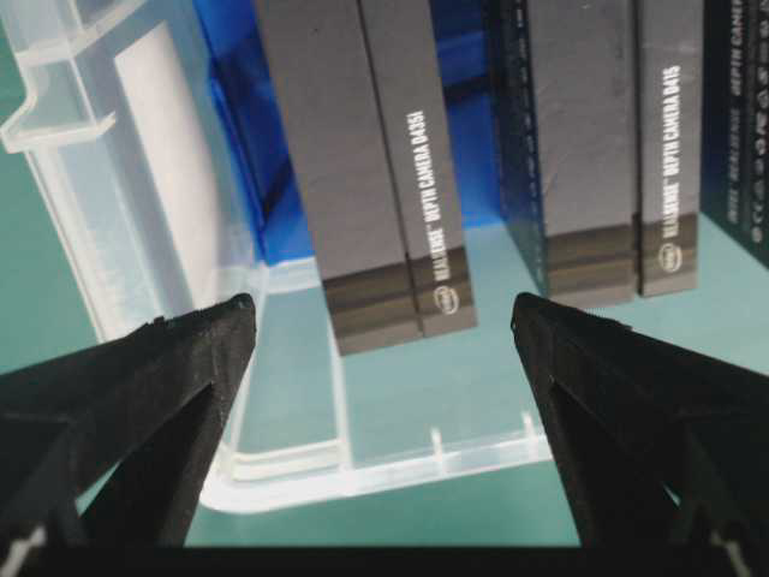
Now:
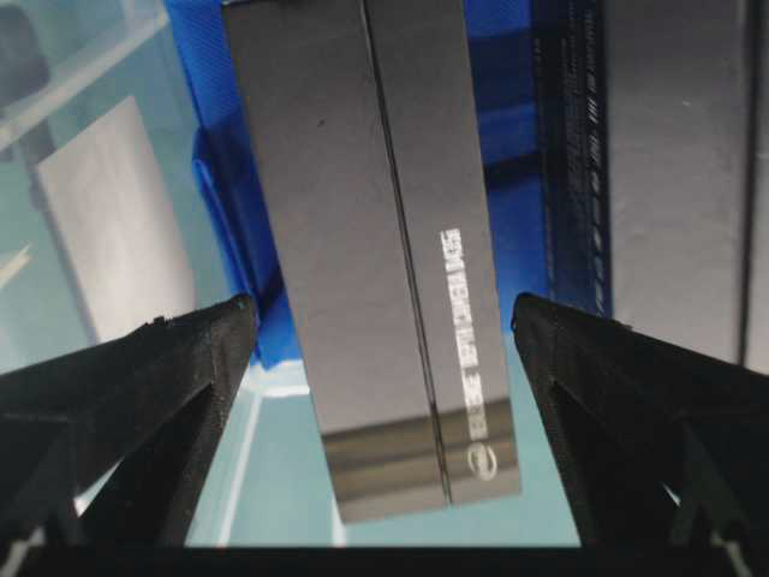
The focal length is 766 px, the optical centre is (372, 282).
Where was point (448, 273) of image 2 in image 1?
[414, 146]
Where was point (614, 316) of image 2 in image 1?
[542, 178]
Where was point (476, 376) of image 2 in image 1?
[439, 229]
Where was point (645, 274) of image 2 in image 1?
[564, 143]
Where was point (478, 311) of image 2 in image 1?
[439, 176]
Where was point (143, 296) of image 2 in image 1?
[183, 172]
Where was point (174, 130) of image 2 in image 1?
[194, 54]
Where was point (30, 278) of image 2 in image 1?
[117, 133]
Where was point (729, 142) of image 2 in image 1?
[620, 37]
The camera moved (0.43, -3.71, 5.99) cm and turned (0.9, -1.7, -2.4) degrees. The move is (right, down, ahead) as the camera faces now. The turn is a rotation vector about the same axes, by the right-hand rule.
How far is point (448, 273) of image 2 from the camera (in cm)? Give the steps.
Same point in image 1: (414, 146)
Lens distortion: small
Without the rotation = (414, 146) rotated by (-0.9, 1.7, 2.4) degrees = (442, 160)
Parallax in y = 160 - 273 = -113 px
Pixels from centre = 160 - 282 = -122 px
Depth = (focal length * move down - pixels from centre * move ahead) / parallax = (766 * (-3.71) - (-122) * 5.99) / (-113) = (-2841.86 - (-730.78)) / (-113) = -2111.08 / (-113) = 18.7 cm
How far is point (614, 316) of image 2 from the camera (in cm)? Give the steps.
Same point in image 1: (542, 178)
Lens distortion: small
Without the rotation = (542, 178) rotated by (-0.9, 1.7, 2.4) degrees = (570, 197)
Parallax in y = 197 - 316 = -119 px
Pixels from centre = 197 - 282 = -85 px
Depth = (focal length * move down - pixels from centre * move ahead) / parallax = (766 * (-3.71) - (-85) * 5.99) / (-119) = (-2841.86 - (-509.15)) / (-119) = -2332.71 / (-119) = 19.6 cm
